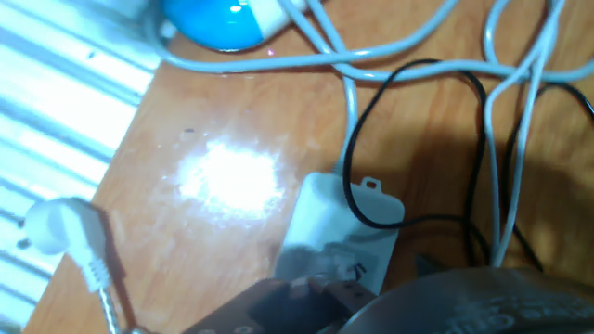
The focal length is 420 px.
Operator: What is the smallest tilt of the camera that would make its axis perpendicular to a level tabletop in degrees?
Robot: About 3 degrees.
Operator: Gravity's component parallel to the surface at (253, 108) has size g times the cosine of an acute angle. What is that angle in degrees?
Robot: About 90 degrees.
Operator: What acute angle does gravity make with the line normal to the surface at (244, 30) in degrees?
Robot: About 38 degrees.
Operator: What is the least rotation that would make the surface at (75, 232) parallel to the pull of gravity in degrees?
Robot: About 87 degrees.
